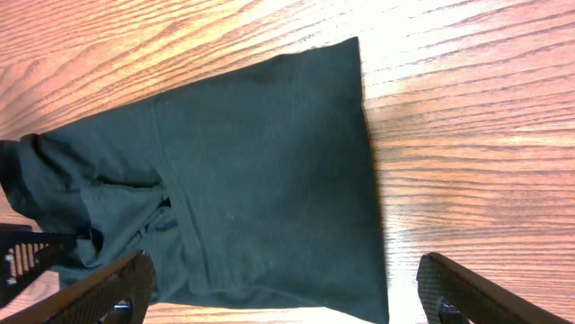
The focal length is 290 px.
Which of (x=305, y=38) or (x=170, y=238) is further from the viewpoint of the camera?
(x=170, y=238)

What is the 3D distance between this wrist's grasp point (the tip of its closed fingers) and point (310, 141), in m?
0.151

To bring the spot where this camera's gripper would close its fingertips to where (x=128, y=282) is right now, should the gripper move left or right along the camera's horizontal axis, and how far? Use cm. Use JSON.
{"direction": "left", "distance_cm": 4.4}

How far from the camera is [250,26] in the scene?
23.0 cm

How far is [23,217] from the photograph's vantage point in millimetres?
380

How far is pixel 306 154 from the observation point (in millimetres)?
238

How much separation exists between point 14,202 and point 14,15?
0.208 meters

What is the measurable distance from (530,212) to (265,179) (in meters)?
0.199

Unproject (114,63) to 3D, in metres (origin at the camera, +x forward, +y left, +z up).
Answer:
(0.277, 0.163, 0.093)

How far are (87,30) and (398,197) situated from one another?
322mm

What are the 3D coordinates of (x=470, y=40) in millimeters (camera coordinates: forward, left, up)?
(189, -122, 79)

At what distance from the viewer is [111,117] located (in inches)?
11.23

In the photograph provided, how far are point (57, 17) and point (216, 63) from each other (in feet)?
0.588

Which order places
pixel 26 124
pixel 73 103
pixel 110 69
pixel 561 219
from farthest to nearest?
pixel 26 124 → pixel 73 103 → pixel 110 69 → pixel 561 219

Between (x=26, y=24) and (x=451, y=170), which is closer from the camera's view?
(x=451, y=170)

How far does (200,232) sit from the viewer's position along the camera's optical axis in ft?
0.943

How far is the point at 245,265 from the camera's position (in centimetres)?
28.2

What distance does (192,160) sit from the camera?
0.270 meters

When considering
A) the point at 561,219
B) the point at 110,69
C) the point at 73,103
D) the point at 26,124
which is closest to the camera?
the point at 561,219

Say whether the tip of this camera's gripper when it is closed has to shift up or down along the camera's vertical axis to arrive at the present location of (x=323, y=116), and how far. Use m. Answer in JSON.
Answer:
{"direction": "up", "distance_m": 0.070}

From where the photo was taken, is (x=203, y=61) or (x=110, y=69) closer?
(x=203, y=61)

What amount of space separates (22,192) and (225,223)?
260 millimetres

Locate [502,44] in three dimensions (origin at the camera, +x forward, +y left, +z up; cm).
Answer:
(18.5, -14.0, 7.5)

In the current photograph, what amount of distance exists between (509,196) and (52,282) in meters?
0.544

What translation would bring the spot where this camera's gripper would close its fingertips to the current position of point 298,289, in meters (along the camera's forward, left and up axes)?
(0.173, -0.013, -0.083)

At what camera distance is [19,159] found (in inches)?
12.86

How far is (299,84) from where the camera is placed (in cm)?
22.9
